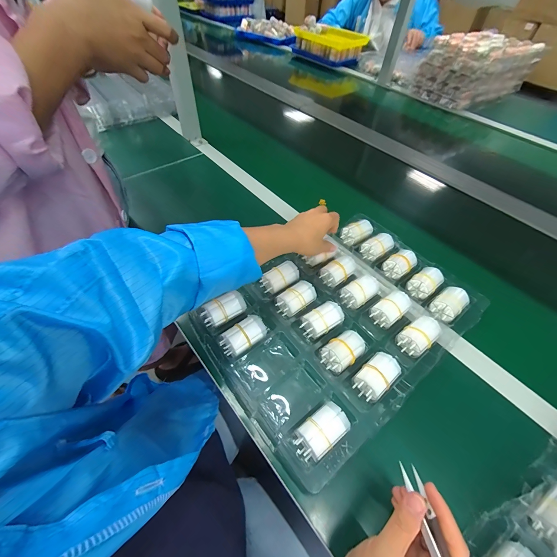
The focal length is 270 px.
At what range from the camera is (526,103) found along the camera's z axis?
3.928 ft

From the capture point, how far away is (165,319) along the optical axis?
0.262 m

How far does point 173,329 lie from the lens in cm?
57.1

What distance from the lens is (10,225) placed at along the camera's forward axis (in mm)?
318

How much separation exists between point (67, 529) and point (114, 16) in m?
0.429

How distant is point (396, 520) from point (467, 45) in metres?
1.272

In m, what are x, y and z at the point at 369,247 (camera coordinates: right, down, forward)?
(0.162, -0.055, 0.481)

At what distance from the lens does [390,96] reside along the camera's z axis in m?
1.090

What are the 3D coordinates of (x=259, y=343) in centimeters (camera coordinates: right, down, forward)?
(-2.7, 9.1, 37.6)

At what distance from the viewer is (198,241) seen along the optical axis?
10.05 inches

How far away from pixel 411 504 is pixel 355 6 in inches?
76.44

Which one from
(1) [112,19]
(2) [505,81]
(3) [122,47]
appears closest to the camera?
(1) [112,19]

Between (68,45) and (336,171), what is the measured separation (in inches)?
48.49

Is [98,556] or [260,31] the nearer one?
[98,556]

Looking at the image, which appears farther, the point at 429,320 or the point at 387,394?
the point at 429,320

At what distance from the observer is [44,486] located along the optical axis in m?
0.146

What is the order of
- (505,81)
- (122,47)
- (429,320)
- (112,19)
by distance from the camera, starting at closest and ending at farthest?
(112,19)
(122,47)
(429,320)
(505,81)

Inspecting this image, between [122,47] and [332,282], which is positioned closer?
[122,47]

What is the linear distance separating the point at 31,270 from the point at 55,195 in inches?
7.83

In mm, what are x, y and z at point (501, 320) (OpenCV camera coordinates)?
(982, 185, 1183)

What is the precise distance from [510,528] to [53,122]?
0.610 meters

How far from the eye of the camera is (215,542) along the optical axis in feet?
0.770

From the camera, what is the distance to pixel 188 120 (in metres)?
0.659
